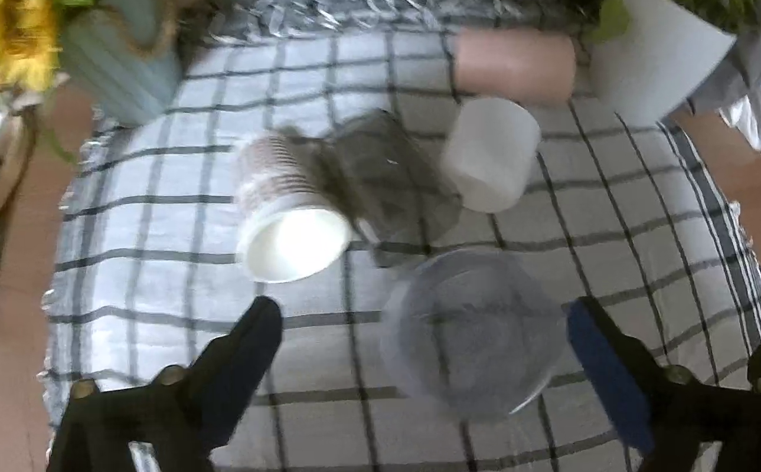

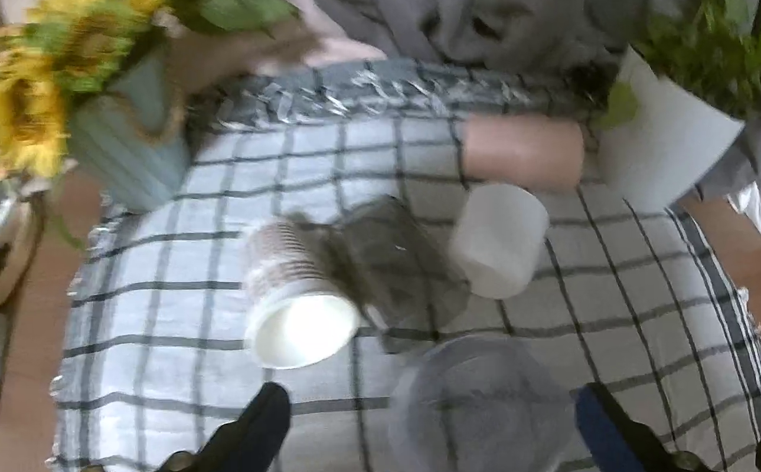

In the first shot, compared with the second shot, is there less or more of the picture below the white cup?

More

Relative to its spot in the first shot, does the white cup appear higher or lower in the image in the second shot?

Lower

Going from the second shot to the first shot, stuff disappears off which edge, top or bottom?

Top

